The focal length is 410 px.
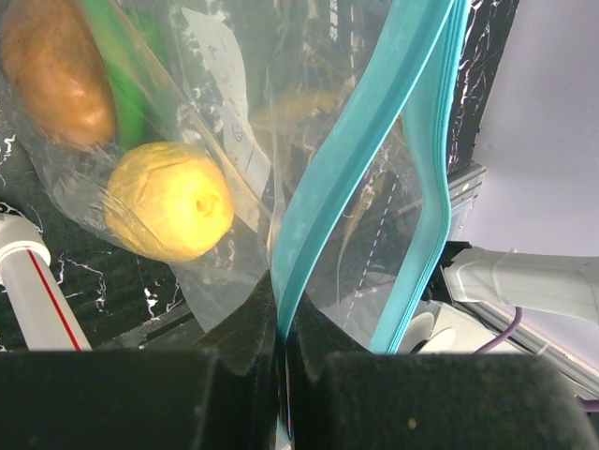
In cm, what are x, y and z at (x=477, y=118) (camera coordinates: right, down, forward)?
(29.7, -17.7, 68.3)

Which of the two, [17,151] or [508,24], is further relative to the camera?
[508,24]

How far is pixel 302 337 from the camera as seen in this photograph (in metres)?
0.085

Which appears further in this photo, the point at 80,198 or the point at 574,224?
the point at 574,224

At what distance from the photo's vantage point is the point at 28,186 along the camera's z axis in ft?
0.908

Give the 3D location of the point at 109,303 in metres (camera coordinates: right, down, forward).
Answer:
(-0.177, 0.073, 0.371)

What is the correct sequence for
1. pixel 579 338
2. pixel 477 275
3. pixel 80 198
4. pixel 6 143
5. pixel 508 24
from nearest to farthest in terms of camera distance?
pixel 6 143 < pixel 80 198 < pixel 477 275 < pixel 508 24 < pixel 579 338

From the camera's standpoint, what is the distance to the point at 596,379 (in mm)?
763

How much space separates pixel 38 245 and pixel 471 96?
60.9 cm

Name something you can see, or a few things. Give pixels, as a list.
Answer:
- zip-top bag (254,123)

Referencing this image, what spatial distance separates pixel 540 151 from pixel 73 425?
31.70 inches

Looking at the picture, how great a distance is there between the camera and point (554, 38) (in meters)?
0.614

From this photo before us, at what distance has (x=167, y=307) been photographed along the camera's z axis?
0.423 meters

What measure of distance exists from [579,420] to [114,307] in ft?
1.330

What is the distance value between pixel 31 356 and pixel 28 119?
269 millimetres

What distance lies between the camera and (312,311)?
102 millimetres

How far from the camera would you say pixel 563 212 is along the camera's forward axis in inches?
27.82

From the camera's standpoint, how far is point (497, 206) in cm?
80.1
